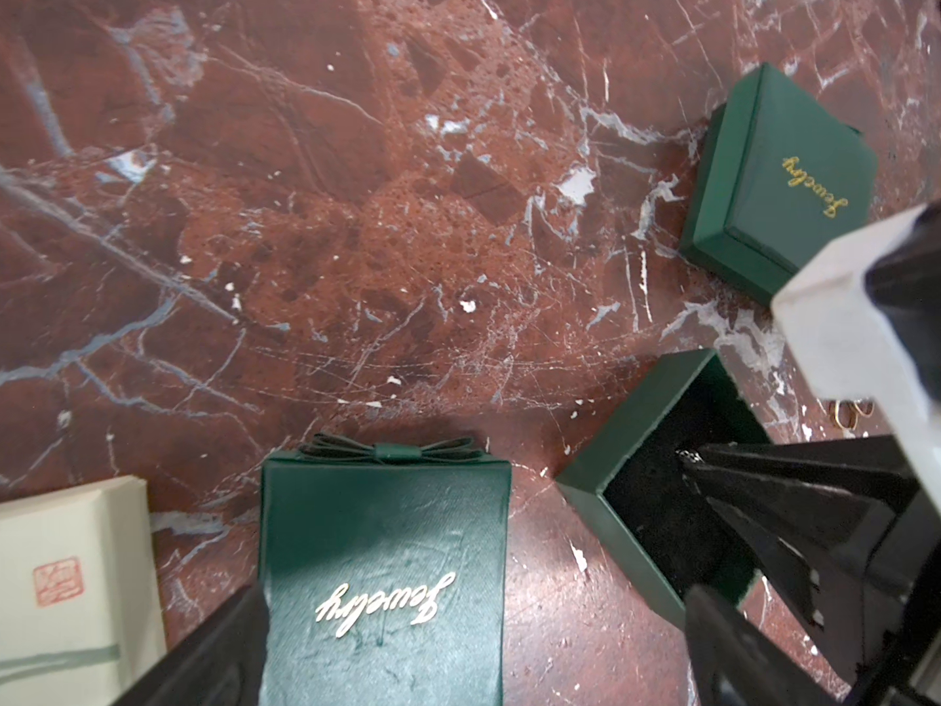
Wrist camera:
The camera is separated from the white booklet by 100mm.
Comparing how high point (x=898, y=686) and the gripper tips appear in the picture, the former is lower.
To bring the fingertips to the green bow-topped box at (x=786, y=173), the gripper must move 140mm right, 69mm up and 153mm forward.
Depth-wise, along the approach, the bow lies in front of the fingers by 56mm.
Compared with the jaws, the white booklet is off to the left.
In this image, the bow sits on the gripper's left.
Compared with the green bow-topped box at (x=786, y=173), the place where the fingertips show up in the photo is lower.
